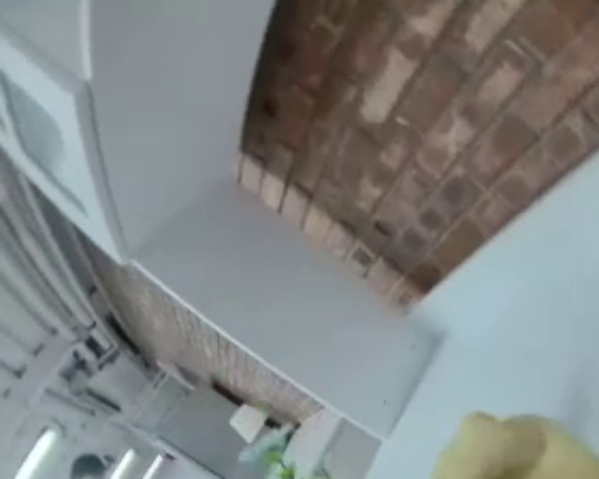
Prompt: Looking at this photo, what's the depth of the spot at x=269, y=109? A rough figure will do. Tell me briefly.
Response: The depth of the spot at x=269, y=109 is 63 centimetres.

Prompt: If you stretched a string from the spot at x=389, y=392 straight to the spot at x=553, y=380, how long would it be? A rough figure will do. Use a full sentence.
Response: The vector from the spot at x=389, y=392 to the spot at x=553, y=380 has a length of 33 centimetres.

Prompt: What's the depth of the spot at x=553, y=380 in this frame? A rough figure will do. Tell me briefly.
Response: The depth of the spot at x=553, y=380 is 20 centimetres.

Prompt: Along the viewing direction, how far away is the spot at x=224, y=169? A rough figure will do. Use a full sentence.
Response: In camera coordinates, the spot at x=224, y=169 has a depth of 64 centimetres.

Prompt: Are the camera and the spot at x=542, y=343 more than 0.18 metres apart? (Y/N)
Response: Y.

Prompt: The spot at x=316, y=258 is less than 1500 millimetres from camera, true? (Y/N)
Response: Y.

